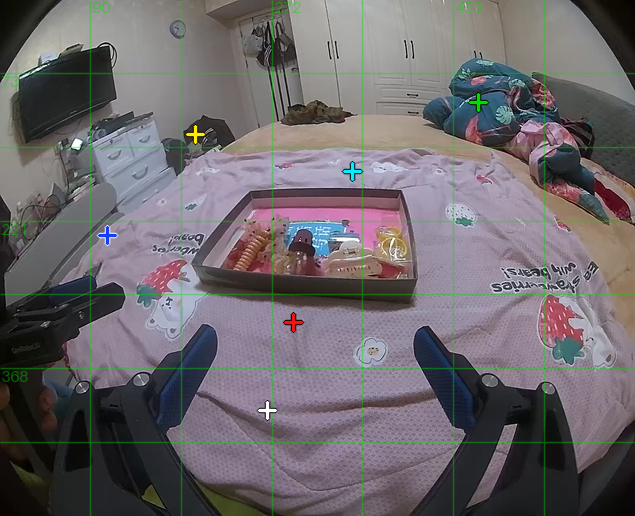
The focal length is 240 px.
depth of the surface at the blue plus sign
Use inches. 19.8 inches
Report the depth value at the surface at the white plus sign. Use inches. 7.4 inches
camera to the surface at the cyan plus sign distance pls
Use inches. 22.2 inches
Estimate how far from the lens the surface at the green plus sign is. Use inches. 30.8 inches
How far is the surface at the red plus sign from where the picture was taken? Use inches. 10.5 inches
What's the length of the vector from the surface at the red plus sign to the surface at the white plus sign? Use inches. 4.1 inches
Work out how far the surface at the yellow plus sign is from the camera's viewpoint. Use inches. 75.7 inches
